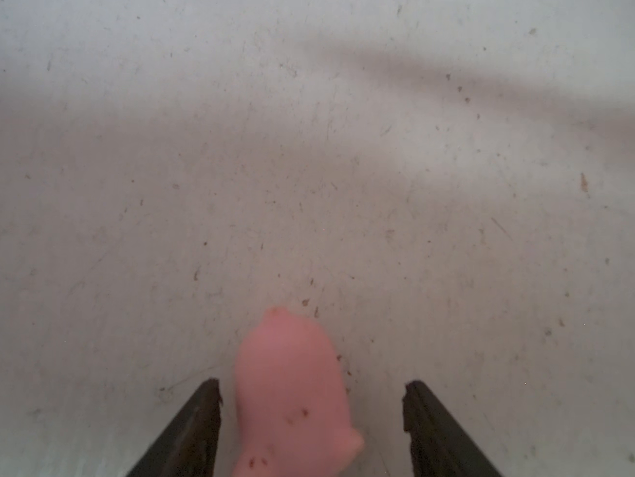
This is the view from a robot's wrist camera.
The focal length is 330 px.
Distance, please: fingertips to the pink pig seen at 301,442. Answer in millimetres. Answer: 14 millimetres.
